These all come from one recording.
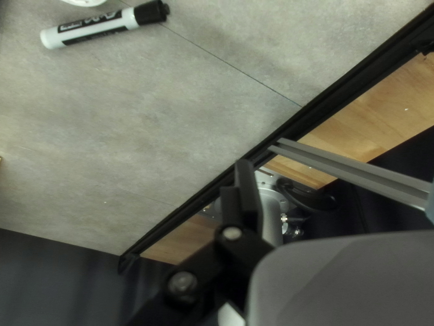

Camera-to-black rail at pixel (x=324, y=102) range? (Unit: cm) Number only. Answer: 34.2
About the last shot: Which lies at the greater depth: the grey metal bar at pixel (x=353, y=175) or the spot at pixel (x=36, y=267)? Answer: spot at pixel (x=36, y=267)
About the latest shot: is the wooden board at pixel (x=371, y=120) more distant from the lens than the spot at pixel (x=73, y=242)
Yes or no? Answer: no
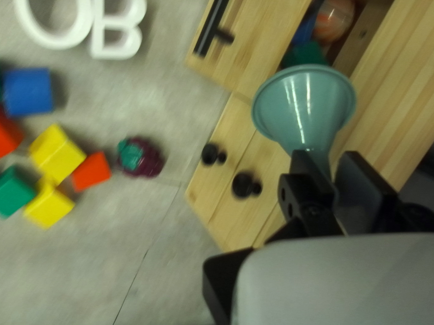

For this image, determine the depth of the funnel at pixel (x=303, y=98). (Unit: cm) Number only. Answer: 16.7
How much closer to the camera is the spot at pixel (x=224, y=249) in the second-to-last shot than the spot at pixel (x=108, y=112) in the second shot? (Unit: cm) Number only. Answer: 26.5
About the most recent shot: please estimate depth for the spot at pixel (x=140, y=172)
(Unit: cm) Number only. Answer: 37.1
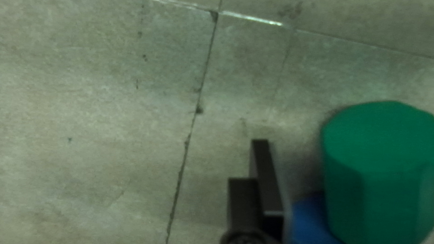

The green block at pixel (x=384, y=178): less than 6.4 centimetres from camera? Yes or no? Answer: no
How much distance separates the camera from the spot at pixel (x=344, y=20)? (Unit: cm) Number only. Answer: 15.6
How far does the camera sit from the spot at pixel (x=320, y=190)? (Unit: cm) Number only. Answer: 20.2
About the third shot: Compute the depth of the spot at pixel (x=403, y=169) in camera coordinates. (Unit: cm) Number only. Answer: 14.5
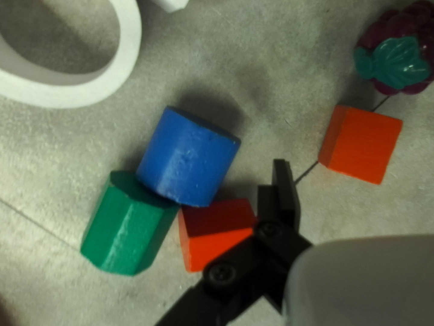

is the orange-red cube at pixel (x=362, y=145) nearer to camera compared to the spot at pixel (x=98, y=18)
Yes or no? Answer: no
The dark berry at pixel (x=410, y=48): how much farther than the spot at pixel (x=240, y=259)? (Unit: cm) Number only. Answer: 5.4
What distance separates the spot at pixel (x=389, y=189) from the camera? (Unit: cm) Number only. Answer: 24.5
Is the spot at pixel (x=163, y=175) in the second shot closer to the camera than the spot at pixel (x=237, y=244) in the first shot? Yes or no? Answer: no
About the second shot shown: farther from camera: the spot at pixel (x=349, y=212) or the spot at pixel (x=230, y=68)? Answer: spot at pixel (x=230, y=68)
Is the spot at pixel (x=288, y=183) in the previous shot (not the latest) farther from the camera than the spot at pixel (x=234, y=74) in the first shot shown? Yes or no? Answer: no
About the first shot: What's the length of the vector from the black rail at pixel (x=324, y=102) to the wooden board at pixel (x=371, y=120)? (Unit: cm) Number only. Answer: 8.9
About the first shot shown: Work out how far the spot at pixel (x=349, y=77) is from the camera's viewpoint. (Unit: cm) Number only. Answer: 31.6
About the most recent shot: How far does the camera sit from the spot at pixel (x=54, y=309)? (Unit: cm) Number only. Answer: 20.1
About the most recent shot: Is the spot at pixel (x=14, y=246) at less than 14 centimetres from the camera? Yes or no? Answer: no
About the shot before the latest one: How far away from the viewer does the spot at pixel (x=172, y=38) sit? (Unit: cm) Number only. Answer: 16.4
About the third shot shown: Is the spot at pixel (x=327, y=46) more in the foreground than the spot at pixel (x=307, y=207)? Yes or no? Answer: yes
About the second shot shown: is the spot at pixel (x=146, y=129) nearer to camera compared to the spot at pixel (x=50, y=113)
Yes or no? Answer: no
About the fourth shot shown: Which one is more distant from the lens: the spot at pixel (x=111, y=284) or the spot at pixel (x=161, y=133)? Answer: spot at pixel (x=111, y=284)
